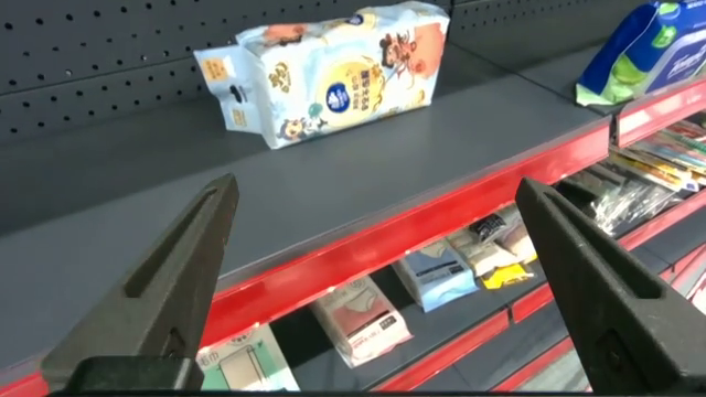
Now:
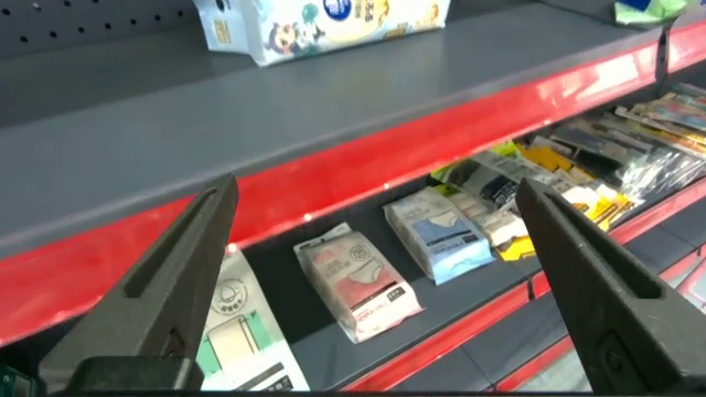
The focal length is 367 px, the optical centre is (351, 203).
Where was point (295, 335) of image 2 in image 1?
[296, 360]
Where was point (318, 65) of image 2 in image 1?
[322, 145]
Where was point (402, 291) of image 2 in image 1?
[393, 320]
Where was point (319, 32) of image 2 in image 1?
[322, 122]
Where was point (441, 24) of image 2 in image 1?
[428, 103]
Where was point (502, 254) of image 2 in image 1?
[485, 282]
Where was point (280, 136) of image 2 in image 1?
[293, 230]
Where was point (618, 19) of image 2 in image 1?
[578, 100]
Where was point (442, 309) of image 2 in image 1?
[431, 335]
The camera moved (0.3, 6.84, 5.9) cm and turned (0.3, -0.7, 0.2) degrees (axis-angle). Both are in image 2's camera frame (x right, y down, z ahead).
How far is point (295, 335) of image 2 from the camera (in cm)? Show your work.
In image 1: (296, 360)
Lens distortion: small
With the camera's turn undone = (296, 360) rotated by (-0.3, 0.7, -0.2) degrees = (301, 362)
Disparity in y = 362 − 335 = 27 px
Pixels from centre = 362 − 203 = 159 px
Depth = (focal length × move down − pixels from centre × move ahead) ÷ disparity = (367 × 6.84 − 159 × 5.9) ÷ 27 = (2510.28 − 938.1) ÷ 27 = 1572.18 ÷ 27 = 58.2 cm
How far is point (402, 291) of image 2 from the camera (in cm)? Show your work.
In image 1: (393, 320)
Lens distortion: small
With the camera's turn undone = (393, 320) rotated by (-0.3, 0.7, -0.2) degrees = (398, 322)
Disparity in y = 322 − 291 = 31 px
Pixels from centre = 322 − 203 = 119 px
Depth = (focal length × move down − pixels from centre × move ahead) ÷ disparity = (367 × 6.84 − 119 × 5.9) ÷ 31 = (2510.28 − 702.1) ÷ 31 = 1808.18 ÷ 31 = 58.3 cm
